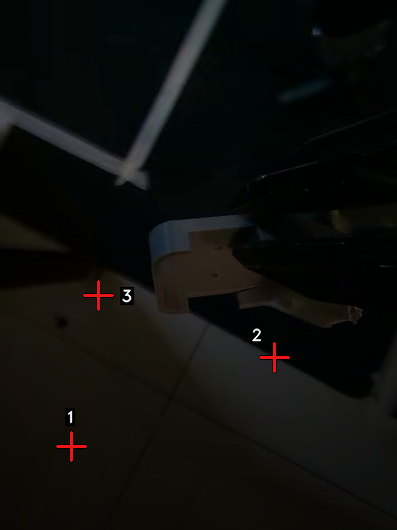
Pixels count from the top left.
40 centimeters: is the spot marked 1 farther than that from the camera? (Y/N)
Y
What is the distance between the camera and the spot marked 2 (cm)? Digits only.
69.8
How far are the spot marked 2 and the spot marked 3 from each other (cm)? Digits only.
41.8
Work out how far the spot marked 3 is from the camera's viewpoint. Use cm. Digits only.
78.8
